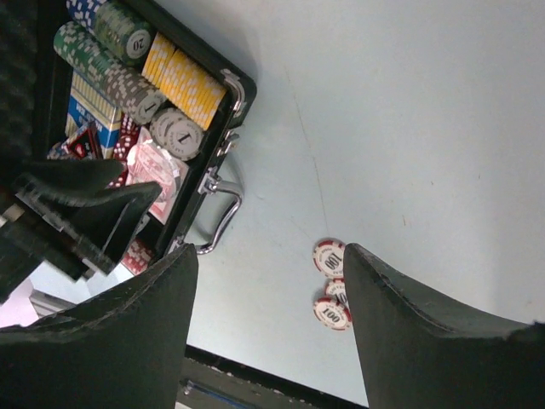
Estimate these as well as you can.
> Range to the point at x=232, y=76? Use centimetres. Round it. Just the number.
28
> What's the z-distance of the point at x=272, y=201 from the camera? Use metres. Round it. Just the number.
0.35
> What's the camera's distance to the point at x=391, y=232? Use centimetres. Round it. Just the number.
30
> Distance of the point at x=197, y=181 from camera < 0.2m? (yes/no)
no
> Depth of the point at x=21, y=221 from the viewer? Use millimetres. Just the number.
219
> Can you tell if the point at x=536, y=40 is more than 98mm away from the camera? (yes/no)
yes
